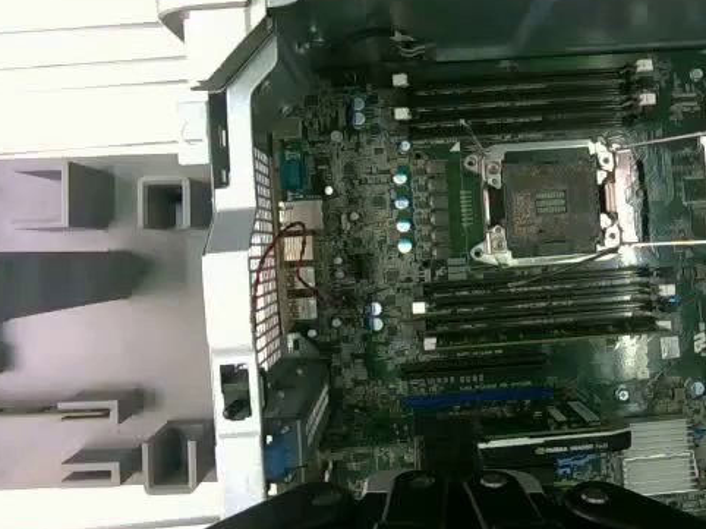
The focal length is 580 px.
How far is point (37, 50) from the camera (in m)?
0.377
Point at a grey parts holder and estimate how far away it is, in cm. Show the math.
Pixel: (69, 197)
Edge pixels: (63, 163), (63, 229)
Size in pixels = 229 - 163 = 66 px
Physical size ≈ 3.8 cm
Distance from the camera = focal length × physical size / size in pixels = 580 × 3.8 / 66 = 33.4 cm
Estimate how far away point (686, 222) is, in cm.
36.2
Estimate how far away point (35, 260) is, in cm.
26.7
